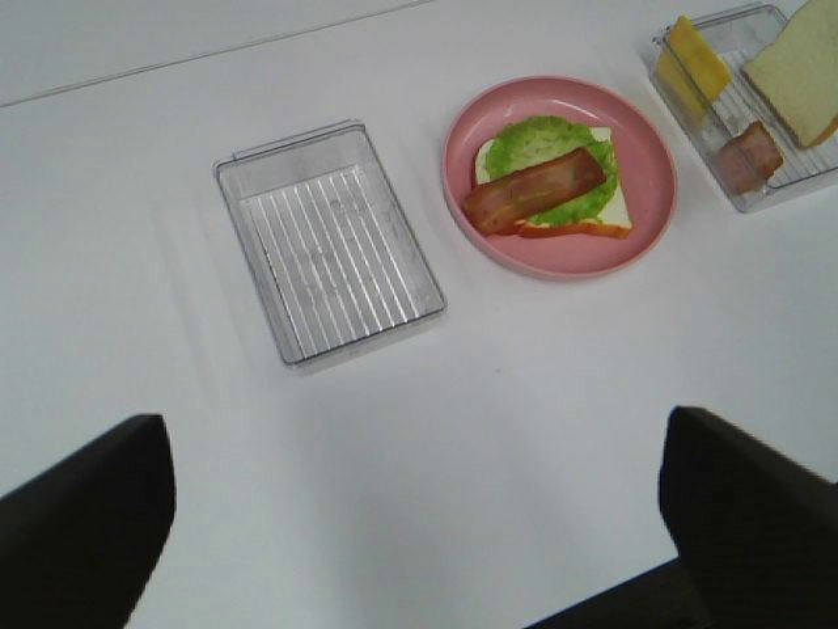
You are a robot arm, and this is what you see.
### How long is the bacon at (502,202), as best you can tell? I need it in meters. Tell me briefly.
close to 0.126 metres

